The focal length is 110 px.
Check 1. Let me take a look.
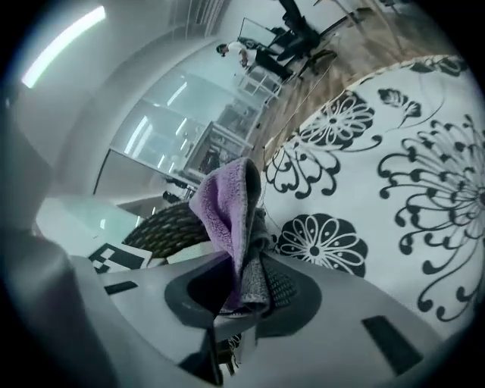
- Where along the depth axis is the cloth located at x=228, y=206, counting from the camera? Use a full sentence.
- Along the camera's viewing axis, the cloth located at x=228, y=206 is 9 cm out.
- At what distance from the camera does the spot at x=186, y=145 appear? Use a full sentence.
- The camera sees the spot at x=186, y=145 at a depth of 193 cm.
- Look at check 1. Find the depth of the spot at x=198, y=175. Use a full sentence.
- The estimated depth of the spot at x=198, y=175 from the camera is 141 cm.
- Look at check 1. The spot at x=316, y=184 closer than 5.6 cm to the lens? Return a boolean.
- False
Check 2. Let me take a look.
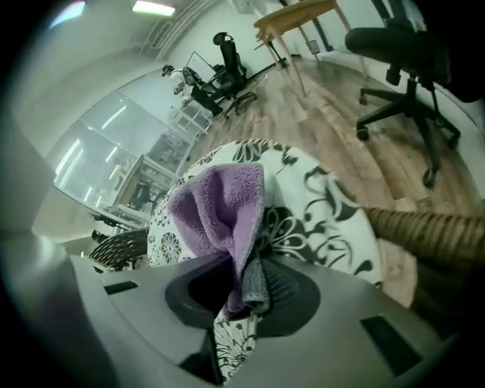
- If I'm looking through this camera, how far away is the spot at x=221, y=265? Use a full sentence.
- In camera coordinates, the spot at x=221, y=265 has a depth of 8 cm.
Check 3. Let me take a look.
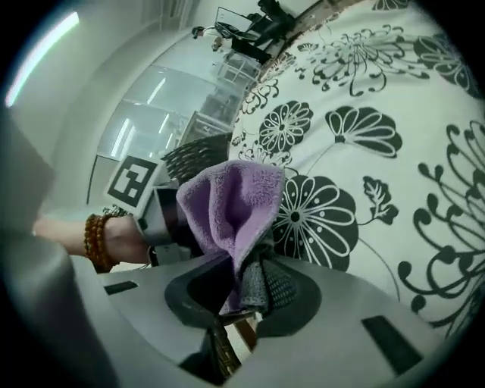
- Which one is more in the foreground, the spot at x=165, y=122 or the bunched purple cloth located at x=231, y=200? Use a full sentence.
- Depth-wise, of the spot at x=165, y=122 and the bunched purple cloth located at x=231, y=200, the nearer is the bunched purple cloth located at x=231, y=200.
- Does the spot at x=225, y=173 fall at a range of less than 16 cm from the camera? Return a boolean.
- True
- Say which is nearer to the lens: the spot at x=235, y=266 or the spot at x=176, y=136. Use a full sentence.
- For the spot at x=235, y=266 versus the spot at x=176, y=136, closer to the camera is the spot at x=235, y=266.
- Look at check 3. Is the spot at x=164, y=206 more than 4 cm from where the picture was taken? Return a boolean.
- True
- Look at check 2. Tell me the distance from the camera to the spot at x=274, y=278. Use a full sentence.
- By my estimate, the spot at x=274, y=278 is 7 cm from the camera.
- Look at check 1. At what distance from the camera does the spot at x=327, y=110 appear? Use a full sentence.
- The spot at x=327, y=110 has a depth from the camera of 9 cm.
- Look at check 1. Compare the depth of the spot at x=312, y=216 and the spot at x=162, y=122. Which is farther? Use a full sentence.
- Measured from the camera, the farther of the spot at x=312, y=216 and the spot at x=162, y=122 is the spot at x=162, y=122.
